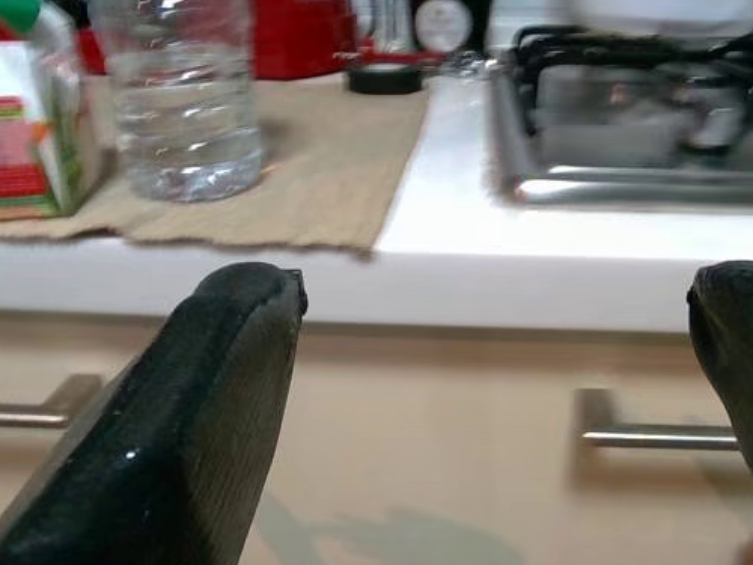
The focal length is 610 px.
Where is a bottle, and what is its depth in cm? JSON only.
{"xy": [175, 64], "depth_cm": 25.6}
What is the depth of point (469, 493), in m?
0.32
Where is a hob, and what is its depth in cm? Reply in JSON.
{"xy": [693, 134], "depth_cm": 30.3}
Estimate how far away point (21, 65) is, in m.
0.23
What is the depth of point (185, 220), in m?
0.27
